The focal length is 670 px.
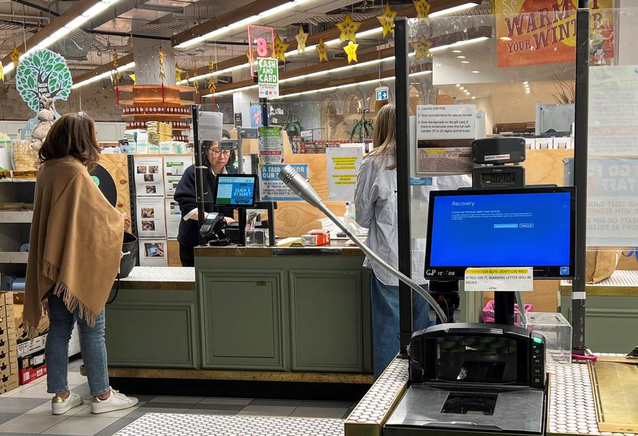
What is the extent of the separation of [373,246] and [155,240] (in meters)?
5.30

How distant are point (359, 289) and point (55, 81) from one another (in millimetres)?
3837

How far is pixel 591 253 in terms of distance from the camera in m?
3.63

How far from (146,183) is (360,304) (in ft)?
16.0

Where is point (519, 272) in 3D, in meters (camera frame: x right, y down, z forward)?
(0.58, 0.16, 1.94)

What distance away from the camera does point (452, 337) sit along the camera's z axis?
1.89 meters

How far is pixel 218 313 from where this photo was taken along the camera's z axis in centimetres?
450

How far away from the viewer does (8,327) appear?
4.81 m

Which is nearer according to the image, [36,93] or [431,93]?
[431,93]

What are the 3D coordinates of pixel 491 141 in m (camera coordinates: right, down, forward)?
(0.55, -0.25, 2.15)

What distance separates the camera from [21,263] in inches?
245

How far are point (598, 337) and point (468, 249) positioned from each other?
6.74 ft

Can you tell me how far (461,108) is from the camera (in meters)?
2.27

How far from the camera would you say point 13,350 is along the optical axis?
4.88 meters

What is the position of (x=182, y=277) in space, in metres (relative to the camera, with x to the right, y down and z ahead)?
(-0.95, 0.41, 4.66)

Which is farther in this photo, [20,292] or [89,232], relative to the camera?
[20,292]

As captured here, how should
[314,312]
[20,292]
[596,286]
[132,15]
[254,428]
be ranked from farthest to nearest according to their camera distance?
[132,15], [20,292], [314,312], [596,286], [254,428]

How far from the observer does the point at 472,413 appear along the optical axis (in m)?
1.75

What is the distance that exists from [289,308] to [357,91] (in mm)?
2082

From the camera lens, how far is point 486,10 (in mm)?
9852

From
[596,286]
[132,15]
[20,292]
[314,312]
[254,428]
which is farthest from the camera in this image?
[132,15]

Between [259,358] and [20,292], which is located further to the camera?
[20,292]

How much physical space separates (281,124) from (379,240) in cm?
135
